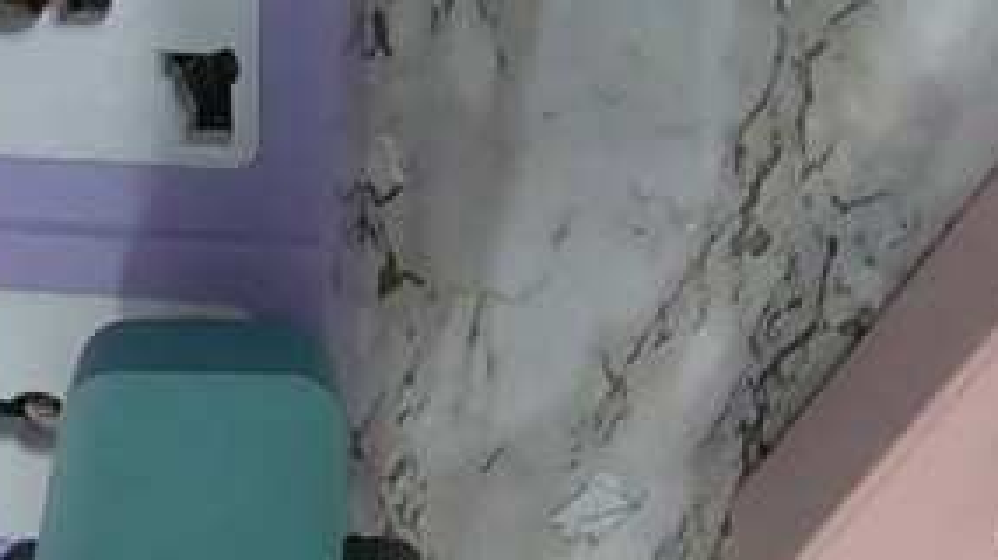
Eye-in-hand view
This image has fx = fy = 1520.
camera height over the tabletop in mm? The camera is at 174 mm.
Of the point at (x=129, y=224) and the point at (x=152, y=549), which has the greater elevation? It's the point at (x=152, y=549).
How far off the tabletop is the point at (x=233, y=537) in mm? It's 75 mm up.
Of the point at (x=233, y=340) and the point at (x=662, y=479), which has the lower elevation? The point at (x=662, y=479) is lower.
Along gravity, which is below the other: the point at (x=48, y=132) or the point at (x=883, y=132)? The point at (x=883, y=132) is lower.
